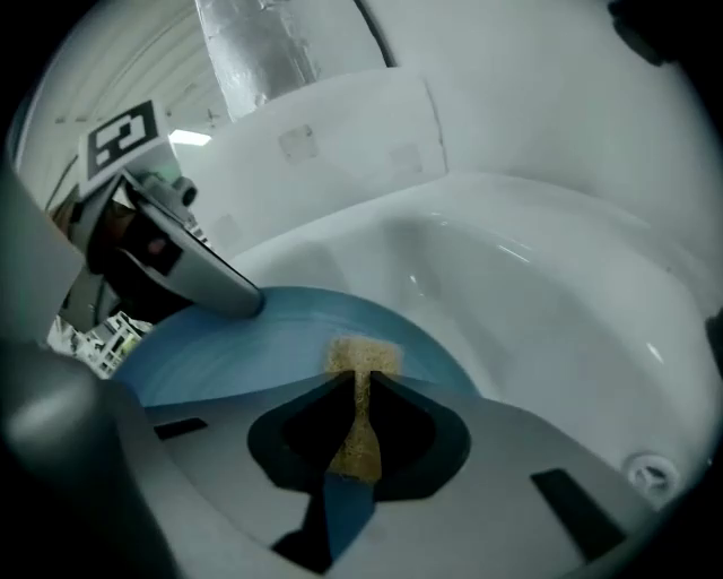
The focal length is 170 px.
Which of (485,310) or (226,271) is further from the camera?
(485,310)

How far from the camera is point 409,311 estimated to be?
18.8cm

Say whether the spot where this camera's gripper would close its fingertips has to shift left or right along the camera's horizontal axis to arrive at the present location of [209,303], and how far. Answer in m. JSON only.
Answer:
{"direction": "left", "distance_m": 0.090}

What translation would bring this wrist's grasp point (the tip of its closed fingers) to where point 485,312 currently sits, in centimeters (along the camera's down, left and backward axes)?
(-3.5, -9.9, -0.5)

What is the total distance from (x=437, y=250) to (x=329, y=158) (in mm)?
239

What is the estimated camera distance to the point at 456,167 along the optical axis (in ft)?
0.806

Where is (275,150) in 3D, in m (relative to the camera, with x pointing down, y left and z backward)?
(-0.231, 0.147, -0.221)

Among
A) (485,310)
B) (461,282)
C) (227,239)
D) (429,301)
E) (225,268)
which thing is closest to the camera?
(225,268)

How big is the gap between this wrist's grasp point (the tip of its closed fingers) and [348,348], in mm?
21

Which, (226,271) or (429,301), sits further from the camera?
(429,301)

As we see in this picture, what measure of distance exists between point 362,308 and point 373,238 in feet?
0.260

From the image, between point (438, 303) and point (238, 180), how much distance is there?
370 mm

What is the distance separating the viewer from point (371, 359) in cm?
12.0

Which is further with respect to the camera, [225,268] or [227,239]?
[227,239]

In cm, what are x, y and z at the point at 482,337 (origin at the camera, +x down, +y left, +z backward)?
(3.9, -9.5, -11.6)

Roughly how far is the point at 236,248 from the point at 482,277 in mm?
399

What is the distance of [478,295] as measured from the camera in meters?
0.118

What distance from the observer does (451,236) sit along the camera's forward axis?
0.453 ft

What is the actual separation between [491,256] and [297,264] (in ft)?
0.612

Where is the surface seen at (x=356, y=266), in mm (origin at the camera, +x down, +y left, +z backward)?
(-25, 7, -186)

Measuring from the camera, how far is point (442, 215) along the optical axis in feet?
0.479

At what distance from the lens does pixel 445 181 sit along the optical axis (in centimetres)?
21.3

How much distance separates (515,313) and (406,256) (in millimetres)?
119

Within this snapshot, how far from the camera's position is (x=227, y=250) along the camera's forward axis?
0.295 meters

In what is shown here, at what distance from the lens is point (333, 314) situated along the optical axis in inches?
5.59

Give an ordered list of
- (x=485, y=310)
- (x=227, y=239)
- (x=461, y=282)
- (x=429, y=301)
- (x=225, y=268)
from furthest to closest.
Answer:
(x=227, y=239) → (x=429, y=301) → (x=461, y=282) → (x=485, y=310) → (x=225, y=268)
